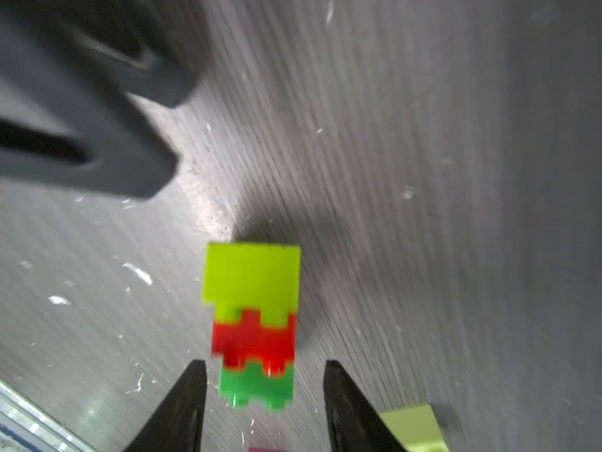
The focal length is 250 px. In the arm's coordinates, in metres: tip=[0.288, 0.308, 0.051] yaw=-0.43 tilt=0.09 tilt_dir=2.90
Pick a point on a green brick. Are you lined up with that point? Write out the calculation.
Green brick: at (250, 272)
Where the gripper would land: (272, 372)
Gap right in the image ≈ -0.009 m
Gap up in the image ≈ 0.037 m
Image right, in the arm's axes = (cos(yaw), sin(yaw)) = (cos(-0.43), sin(-0.43)) = (0.909, -0.417)
Image up, in the arm's axes = (-sin(yaw), cos(yaw)) = (0.417, 0.909)
Move = gap right × image right + gap up × image up = -0.009 × (0.909, -0.417) + 0.037 × (0.417, 0.909) = (0.007, 0.037) m
Goal = tip + move = (0.288, 0.308) + (0.007, 0.037) = (0.295, 0.345) m
Length of the move = √(0.007² + 0.037²) = 0.038 m
Lined up (within 0.02 m)? 0.038 ≥ 0.02, so no
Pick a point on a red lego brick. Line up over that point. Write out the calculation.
Red lego brick: at (242, 342)
Where the gripper would land: (272, 372)
Gap right in the image ≈ -0.011 m
Gap up in the image ≈ 0.012 m
Image right, in the arm's axes = (cos(yaw), sin(yaw)) = (cos(-0.43), sin(-0.43)) = (0.909, -0.417)
Image up, in the arm's axes = (-sin(yaw), cos(yaw)) = (0.417, 0.909)
Move = gap right × image right + gap up × image up = -0.011 × (0.909, -0.417) + 0.012 × (0.417, 0.909) = (-0.005, 0.015) m
Goal = tip + move = (0.288, 0.308) + (-0.005, 0.015) = (0.283, 0.323) m
Length of the move = √((-0.005)² + 0.015²) = 0.016 m
Lined up to begin with (within 0.02 m)? 0.016 < 0.02, so yes
